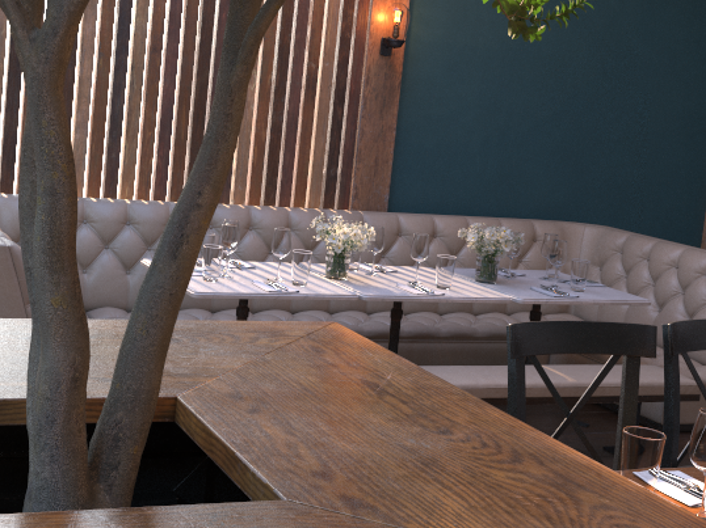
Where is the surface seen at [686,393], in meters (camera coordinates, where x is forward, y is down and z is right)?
(5.57, 0.59, 1.53)

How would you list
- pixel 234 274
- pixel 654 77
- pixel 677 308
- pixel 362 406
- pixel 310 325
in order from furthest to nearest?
pixel 654 77, pixel 677 308, pixel 234 274, pixel 310 325, pixel 362 406

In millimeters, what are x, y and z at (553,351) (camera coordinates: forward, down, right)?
(3210, 233, 533)

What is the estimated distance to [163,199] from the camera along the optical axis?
6.50 meters

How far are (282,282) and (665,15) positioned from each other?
388cm

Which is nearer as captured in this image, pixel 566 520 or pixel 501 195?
pixel 566 520

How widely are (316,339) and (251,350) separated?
0.23 meters

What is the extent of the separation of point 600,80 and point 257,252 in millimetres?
2709

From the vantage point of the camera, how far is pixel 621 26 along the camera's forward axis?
25.3 feet

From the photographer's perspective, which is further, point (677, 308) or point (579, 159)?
point (579, 159)

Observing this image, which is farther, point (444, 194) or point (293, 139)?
point (444, 194)

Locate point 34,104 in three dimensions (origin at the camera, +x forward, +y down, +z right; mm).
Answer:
(1589, -224, -446)

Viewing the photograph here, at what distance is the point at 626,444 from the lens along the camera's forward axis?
2.70 m

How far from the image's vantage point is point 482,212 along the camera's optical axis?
24.6 feet

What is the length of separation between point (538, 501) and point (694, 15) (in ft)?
22.2

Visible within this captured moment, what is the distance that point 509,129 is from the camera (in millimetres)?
7475

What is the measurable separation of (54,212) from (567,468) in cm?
97

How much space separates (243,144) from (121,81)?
81 cm

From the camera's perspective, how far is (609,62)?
772cm

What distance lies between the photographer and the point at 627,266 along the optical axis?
7.15 m

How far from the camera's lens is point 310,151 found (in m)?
6.84

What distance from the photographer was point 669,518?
6.02 ft

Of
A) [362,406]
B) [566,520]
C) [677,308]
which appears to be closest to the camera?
[566,520]
